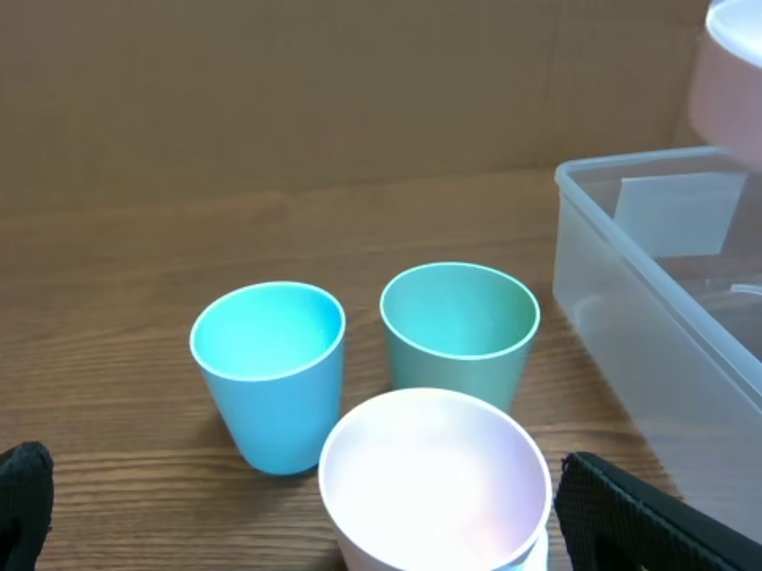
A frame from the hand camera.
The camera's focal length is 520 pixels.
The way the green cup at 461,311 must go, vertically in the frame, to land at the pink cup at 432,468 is down.
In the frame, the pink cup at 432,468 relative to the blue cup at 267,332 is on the right.
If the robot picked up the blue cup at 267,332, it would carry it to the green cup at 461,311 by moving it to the right in the frame.
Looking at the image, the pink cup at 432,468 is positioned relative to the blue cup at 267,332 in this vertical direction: down.
